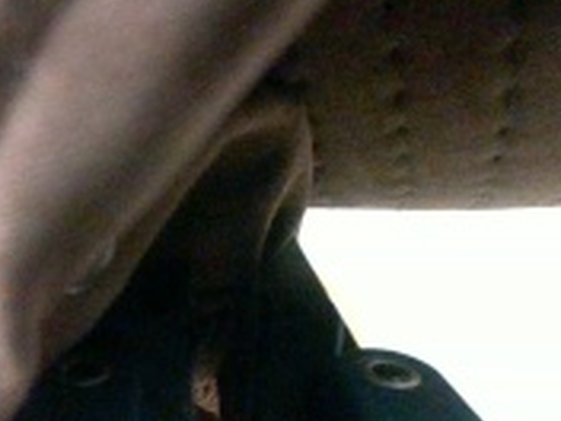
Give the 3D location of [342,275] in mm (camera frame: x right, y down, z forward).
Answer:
(37, 42, 459)

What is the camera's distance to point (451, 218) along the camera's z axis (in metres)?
0.52

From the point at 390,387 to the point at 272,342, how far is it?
0.046ft

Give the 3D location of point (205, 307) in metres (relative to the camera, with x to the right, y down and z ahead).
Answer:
(-0.010, 0.013, 0.089)

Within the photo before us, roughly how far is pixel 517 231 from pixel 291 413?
455 mm

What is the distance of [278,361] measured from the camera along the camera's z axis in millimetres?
81

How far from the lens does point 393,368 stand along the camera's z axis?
0.08m

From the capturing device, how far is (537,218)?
1.709 ft

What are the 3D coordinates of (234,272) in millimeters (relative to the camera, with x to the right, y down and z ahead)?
(-6, 8, 89)

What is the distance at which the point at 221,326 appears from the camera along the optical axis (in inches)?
3.55

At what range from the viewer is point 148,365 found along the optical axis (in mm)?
77

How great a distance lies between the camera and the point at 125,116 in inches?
2.25

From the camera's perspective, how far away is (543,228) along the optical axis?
51.3 centimetres

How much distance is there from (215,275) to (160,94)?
36 millimetres

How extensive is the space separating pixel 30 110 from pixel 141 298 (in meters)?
0.04

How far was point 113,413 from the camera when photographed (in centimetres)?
6.7
